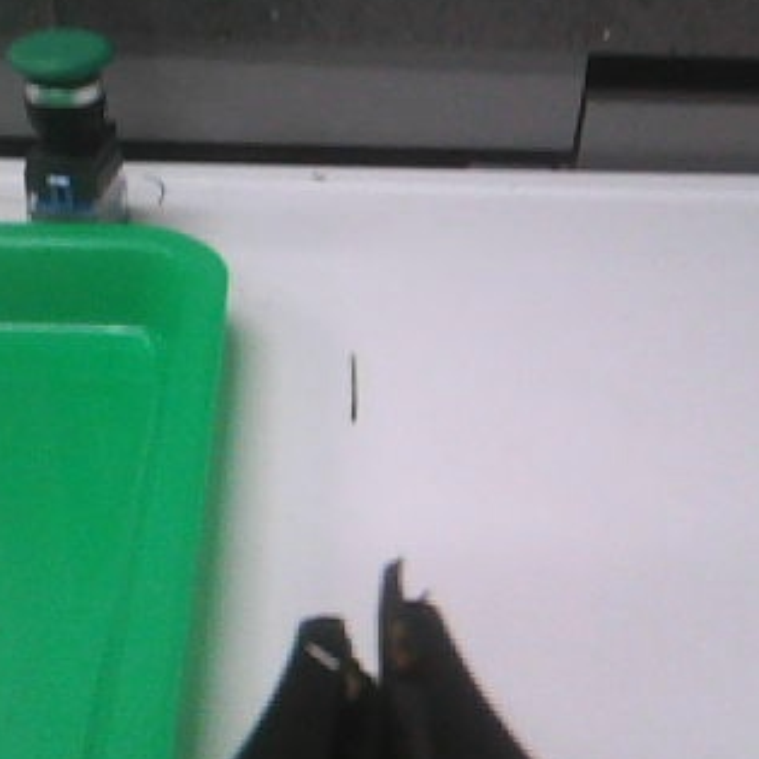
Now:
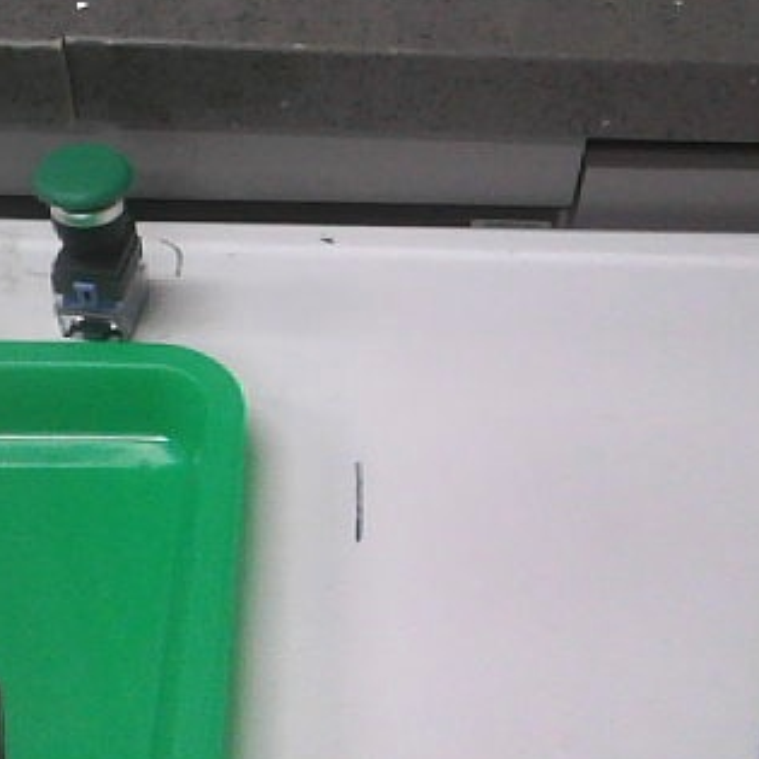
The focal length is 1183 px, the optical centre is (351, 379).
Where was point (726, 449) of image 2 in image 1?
[752, 342]
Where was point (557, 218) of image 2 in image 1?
[559, 163]
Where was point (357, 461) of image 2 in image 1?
[352, 352]
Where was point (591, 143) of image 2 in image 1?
[592, 66]
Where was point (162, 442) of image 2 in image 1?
[138, 328]
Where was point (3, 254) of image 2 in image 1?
out of view
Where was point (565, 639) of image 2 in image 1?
[586, 504]
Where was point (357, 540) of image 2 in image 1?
[352, 420]
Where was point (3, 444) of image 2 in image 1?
out of view
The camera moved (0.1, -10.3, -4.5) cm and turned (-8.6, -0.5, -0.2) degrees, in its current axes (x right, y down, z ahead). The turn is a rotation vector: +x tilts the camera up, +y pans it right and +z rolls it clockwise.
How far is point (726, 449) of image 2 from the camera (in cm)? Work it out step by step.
In image 1: (752, 342)
Lens distortion: small
With the camera's turn undone = (752, 342) rotated by (8.6, 0.5, 0.2) degrees = (771, 163)
Disparity in y = 163 - 449 = -286 px
Pixels from centre = 163 - 379 = -216 px
Depth = (focal length · move down - pixels from centre · move ahead) / disparity = (1183 · (-10.3) - (-216) · (-4.5)) / (-286) = (-12184.9 - 972) / (-286) = -13156.9 / (-286) = 46.0 cm
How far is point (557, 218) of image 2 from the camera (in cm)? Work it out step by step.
In image 1: (559, 163)
Lens distortion: small
With the camera's turn undone = (559, 163) rotated by (8.6, 0.5, 0.2) degrees = (579, -27)
Disparity in y = -27 - 218 = -245 px
Pixels from centre = -27 - 379 = -406 px
Depth = (focal length · move down - pixels from centre · move ahead) / disparity = (1183 · (-10.3) - (-406) · (-4.5)) / (-245) = (-12184.9 - 1827) / (-245) = -14011.9 / (-245) = 57.2 cm
